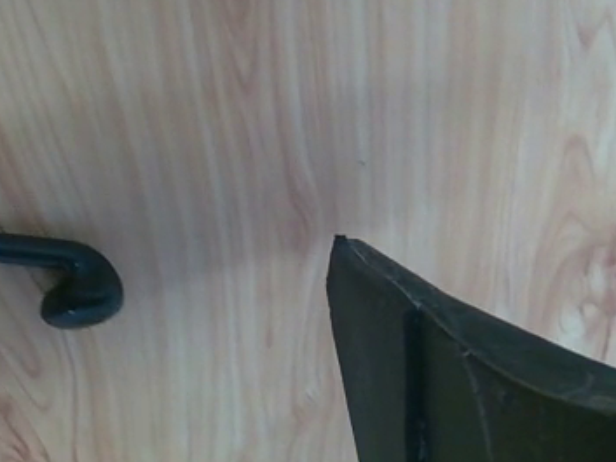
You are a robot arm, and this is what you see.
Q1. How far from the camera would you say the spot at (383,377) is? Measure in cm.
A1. 11.5 centimeters.

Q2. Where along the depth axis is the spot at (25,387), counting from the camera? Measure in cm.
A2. 16.9 centimeters.

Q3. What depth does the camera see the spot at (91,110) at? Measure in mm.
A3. 143 millimeters.

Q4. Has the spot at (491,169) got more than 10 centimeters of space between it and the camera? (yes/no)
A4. Yes.

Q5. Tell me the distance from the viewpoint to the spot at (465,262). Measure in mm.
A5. 217 millimeters.

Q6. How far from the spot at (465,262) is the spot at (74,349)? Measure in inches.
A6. 4.3 inches.

